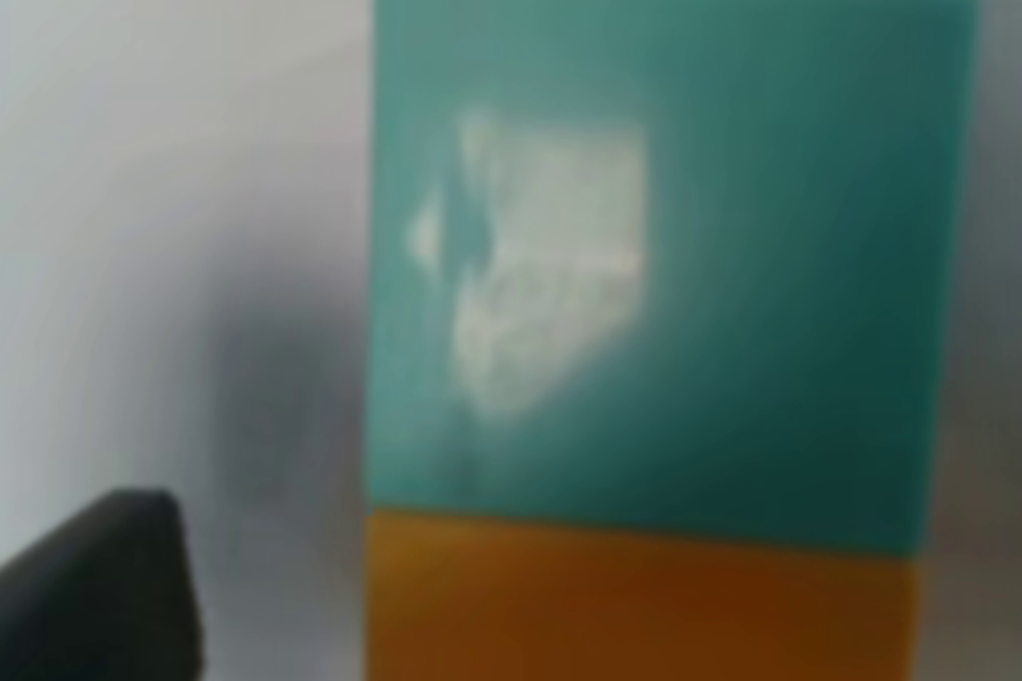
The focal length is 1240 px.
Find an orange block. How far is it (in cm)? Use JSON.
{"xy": [647, 622], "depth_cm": 9.8}
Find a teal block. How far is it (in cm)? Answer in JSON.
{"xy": [676, 223], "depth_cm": 9.3}
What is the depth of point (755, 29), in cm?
9.1
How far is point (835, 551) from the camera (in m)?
0.095
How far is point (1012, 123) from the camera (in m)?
0.121
